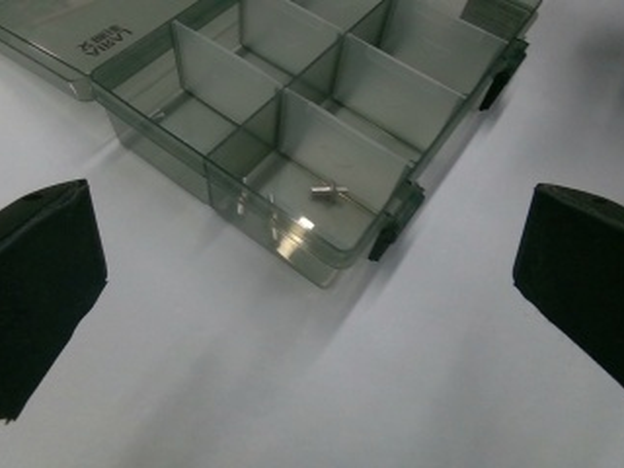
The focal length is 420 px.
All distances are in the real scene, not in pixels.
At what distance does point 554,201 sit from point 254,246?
12.5 centimetres

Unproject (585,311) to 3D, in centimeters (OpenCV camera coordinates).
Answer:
(4.8, 1.3, 7.7)

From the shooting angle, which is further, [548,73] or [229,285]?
[548,73]

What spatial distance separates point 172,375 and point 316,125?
115mm

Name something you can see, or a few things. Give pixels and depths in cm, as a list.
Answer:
- small metal pin [326,192]: 19.9 cm

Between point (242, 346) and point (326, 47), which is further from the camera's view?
point (326, 47)

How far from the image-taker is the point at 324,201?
200 millimetres

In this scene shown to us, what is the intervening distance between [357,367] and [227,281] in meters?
0.06

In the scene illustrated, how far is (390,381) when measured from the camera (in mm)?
165

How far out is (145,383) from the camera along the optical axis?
151mm

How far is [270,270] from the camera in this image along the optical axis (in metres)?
0.18

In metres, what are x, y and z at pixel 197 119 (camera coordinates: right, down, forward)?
(-0.059, -0.058, 0.213)

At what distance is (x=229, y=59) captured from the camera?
0.18 m

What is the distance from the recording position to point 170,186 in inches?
7.59

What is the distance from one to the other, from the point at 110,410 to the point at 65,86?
14.1 cm

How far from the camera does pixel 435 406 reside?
16.3 cm

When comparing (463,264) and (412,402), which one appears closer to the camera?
(412,402)

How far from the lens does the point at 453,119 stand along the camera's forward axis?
18.0 cm
